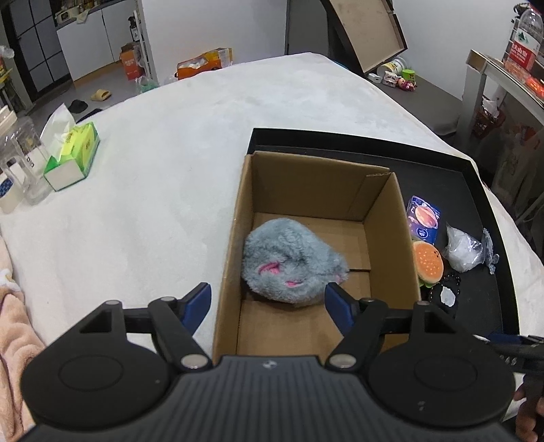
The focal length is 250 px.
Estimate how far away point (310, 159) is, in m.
0.24
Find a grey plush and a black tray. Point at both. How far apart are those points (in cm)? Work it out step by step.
Grey plush: at (288, 264), depth ≈ 22.2 cm
Black tray: at (446, 180), depth ≈ 36.5 cm
Difference in the image plane ≈ 32.5 cm
Depth difference = 36.5 − 22.2 = 14.3 cm
Straight-line distance = √(difference in the image plane² + depth difference²) = √(32.5² + 14.3²) = 35.5 cm
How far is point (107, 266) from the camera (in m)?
0.28
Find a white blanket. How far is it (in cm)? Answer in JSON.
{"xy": [138, 232], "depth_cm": 31.3}
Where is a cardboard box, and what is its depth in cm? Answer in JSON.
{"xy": [131, 54], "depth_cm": 142.7}
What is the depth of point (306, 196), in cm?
28.0
